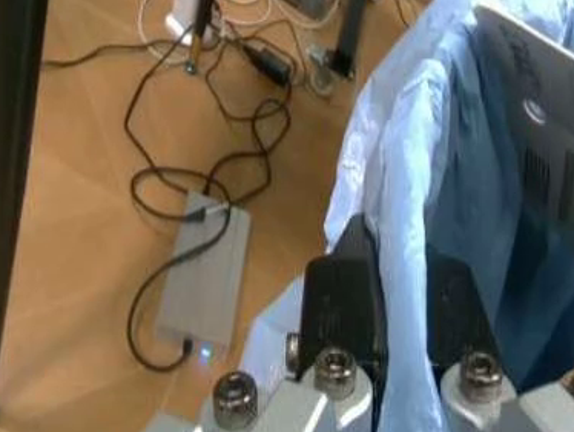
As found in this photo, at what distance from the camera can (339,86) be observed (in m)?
1.45

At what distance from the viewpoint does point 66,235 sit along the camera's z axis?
0.94 meters

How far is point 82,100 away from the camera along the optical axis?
3.669ft

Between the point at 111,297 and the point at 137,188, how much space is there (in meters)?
0.20

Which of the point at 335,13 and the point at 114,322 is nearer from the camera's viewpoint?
the point at 114,322

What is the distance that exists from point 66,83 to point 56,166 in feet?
0.60

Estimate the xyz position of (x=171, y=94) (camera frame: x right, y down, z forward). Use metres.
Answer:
(-0.268, -0.214, 1.209)

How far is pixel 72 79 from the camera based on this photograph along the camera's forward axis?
3.738ft

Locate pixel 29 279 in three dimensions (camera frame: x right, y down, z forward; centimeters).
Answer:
(-43.1, 8.0, 88.2)

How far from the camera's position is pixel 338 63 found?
4.272 ft

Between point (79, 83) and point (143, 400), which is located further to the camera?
point (79, 83)

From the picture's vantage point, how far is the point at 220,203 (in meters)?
1.02

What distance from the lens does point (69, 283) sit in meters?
0.90

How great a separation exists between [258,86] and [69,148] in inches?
19.09

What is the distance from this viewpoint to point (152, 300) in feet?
3.03

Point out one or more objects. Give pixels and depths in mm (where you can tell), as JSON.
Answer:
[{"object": "power brick", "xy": [201, 279], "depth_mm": 937}, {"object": "blue bag", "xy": [404, 180]}]

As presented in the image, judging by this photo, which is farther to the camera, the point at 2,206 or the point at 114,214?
the point at 114,214

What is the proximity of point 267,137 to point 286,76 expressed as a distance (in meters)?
0.19
